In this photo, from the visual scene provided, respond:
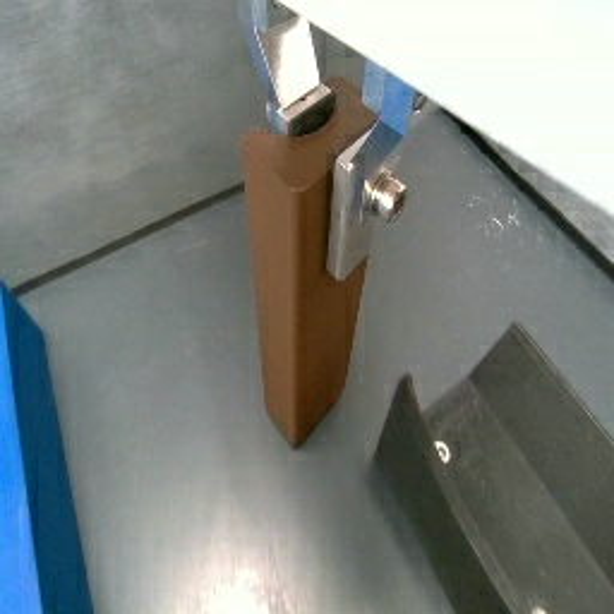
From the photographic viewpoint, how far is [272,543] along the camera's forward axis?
0.697 feet

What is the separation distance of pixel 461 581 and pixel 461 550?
0.019 metres

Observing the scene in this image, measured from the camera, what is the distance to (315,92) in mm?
134

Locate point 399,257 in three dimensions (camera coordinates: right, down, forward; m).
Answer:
(0.081, -0.032, 0.306)

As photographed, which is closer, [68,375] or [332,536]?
[332,536]

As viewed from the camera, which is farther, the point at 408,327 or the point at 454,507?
the point at 408,327

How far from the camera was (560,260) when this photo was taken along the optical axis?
0.304m

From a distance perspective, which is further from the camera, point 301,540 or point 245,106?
point 245,106

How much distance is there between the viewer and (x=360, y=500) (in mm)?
222

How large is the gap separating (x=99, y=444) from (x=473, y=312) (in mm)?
270

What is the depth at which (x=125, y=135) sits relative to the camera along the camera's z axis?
30.2 cm

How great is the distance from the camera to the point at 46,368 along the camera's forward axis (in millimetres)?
258

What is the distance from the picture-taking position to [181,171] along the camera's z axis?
322 mm

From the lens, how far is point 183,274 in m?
0.300

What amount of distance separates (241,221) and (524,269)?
0.235 m

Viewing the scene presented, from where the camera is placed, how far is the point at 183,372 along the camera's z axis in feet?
0.856

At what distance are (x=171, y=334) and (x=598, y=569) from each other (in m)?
0.279

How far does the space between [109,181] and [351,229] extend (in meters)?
0.245

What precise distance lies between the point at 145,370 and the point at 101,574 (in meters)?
0.096

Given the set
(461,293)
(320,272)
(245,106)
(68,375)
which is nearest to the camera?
(320,272)

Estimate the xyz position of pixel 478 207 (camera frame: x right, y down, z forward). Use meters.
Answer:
(0.159, -0.068, 0.332)

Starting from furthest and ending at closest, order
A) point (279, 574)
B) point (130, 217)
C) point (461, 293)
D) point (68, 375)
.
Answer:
1. point (130, 217)
2. point (461, 293)
3. point (68, 375)
4. point (279, 574)

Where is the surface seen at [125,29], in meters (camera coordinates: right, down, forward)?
(-0.136, -0.164, 0.291)
